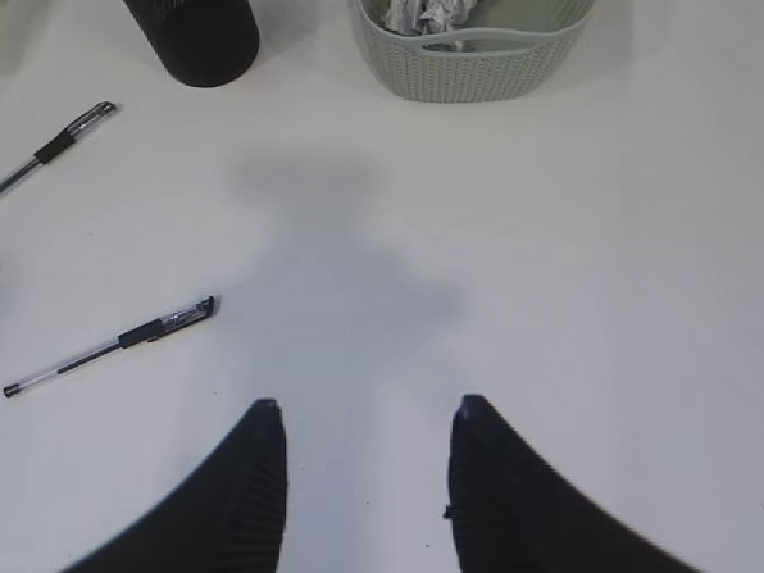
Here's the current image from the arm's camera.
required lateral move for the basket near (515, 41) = right
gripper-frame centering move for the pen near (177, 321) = left 12.1 cm; down 12.8 cm
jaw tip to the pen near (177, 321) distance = 33.4 cm
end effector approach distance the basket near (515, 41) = 32.0 cm
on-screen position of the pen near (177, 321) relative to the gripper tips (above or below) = above
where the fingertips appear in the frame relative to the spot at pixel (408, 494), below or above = above
